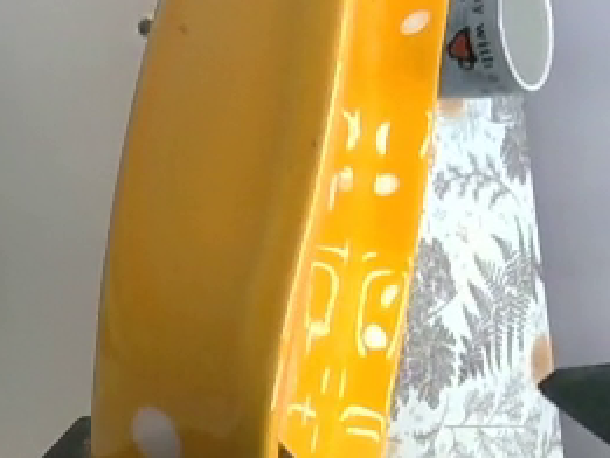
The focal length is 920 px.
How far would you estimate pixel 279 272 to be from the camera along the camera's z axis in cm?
8.9

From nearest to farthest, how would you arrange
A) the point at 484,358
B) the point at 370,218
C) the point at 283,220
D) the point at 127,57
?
the point at 283,220 < the point at 127,57 < the point at 370,218 < the point at 484,358

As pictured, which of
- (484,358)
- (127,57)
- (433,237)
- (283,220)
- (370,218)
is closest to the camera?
(283,220)

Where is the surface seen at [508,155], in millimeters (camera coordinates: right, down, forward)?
(142, -50, 684)

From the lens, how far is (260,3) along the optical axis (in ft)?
0.31

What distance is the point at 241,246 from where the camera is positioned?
0.294 ft

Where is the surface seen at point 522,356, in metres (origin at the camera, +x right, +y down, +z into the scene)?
(0.159, 0.095, 0.697)

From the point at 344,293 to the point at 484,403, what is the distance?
1.459 feet

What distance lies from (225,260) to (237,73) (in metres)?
0.02

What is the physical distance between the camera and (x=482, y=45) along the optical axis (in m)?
0.47

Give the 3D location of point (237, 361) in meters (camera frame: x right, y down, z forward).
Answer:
(-0.007, 0.013, 0.089)

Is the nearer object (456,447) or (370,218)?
(370,218)

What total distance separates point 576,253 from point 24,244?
606 millimetres

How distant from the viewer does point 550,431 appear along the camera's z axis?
0.74 metres

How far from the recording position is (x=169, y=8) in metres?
0.10

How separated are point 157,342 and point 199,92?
0.03m

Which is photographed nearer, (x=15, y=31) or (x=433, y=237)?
(x=15, y=31)

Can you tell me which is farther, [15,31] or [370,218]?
[370,218]

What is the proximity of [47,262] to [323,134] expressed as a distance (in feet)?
0.49

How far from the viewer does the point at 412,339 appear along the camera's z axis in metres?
0.56

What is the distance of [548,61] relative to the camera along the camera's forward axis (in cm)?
50.5

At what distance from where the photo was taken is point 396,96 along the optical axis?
228mm

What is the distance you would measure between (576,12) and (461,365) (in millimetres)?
283
